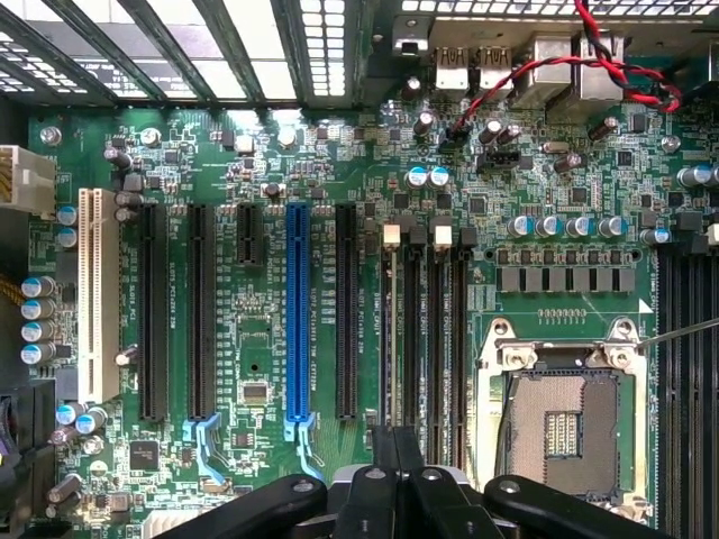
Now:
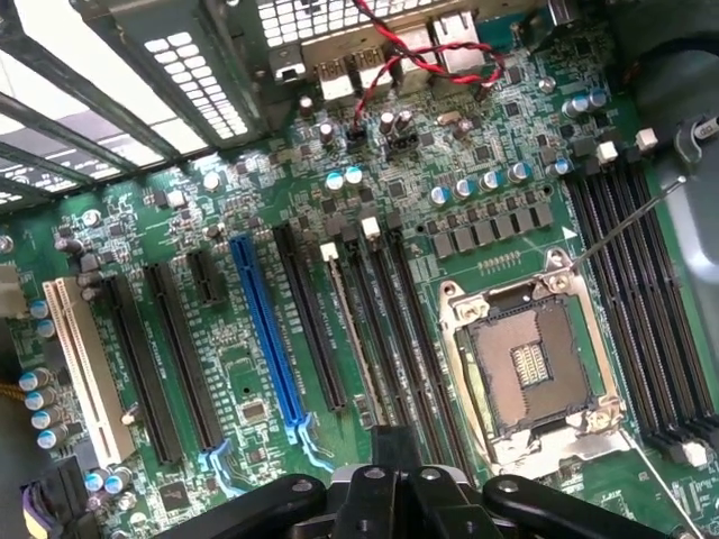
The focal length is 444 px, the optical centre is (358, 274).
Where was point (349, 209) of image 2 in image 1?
[422, 211]
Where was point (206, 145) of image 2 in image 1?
[294, 97]
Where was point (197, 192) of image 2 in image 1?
[268, 144]
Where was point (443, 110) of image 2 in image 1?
[551, 137]
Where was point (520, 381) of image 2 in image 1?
[546, 448]
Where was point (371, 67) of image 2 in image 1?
[495, 68]
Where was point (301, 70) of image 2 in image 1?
[423, 47]
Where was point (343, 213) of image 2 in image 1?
[413, 213]
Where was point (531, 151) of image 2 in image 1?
[632, 208]
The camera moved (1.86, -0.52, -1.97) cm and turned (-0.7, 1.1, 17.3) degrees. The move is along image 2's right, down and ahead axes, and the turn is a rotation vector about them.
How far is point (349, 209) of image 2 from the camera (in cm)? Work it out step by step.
Same point in image 1: (422, 211)
Lens distortion: small
Without the rotation = (422, 211) rotated by (0.7, -1.1, -17.3) degrees = (391, 191)
Parallax in x = 391 - 349 = 42 px
Pixels from centre = 391 - 358 = 33 px
Depth = (focal length * move right - pixels from centre * move ahead) / parallax = (444 * 1.86 - 33 * (-1.97)) / 42 = (825.84 - (-65.01)) / 42 = 890.85 / 42 = 21.2 cm
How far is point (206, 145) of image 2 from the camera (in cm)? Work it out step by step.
Same point in image 1: (294, 97)
Lens distortion: small
Without the rotation = (294, 97) rotated by (0.7, -1.1, -17.3) degrees = (234, 119)
Parallax in x = 234 - 206 = 28 px
Pixels from centre = 234 - 358 = -124 px
Depth = (focal length * move right - pixels from centre * move ahead) / parallax = (444 * 1.86 - (-124) * (-1.97)) / 28 = (825.84 - 244.28) / 28 = 581.56 / 28 = 20.8 cm
